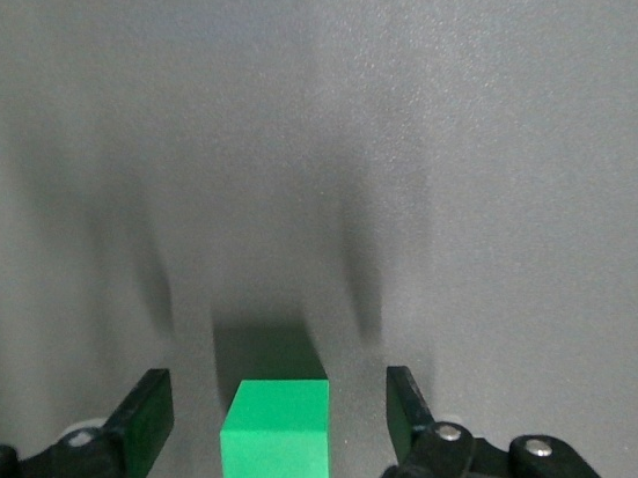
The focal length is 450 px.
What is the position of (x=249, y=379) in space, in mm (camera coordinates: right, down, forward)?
(-27, 54, 173)

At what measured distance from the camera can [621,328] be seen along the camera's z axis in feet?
0.543

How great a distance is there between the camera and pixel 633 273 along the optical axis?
0.162 m

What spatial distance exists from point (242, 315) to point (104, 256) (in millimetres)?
56

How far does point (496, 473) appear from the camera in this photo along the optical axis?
10.4 cm

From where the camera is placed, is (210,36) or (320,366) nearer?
(210,36)

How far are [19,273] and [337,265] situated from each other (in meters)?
0.121

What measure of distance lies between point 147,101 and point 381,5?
0.283 ft

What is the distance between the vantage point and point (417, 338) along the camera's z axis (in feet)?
0.553

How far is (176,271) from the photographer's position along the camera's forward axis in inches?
6.53

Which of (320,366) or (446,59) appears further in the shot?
(320,366)

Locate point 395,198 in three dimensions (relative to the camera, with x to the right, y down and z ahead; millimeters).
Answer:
(27, -14, 159)

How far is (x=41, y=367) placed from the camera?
174 mm

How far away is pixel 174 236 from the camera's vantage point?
6.44 inches

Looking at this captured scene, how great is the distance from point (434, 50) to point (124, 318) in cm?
14.8

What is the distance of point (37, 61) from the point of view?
0.503 feet

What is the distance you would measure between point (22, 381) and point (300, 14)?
175mm

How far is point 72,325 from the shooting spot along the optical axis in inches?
6.72

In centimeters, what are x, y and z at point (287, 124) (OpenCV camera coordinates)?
(-1.1, -4.0, 15.6)

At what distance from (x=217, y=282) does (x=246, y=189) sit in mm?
37
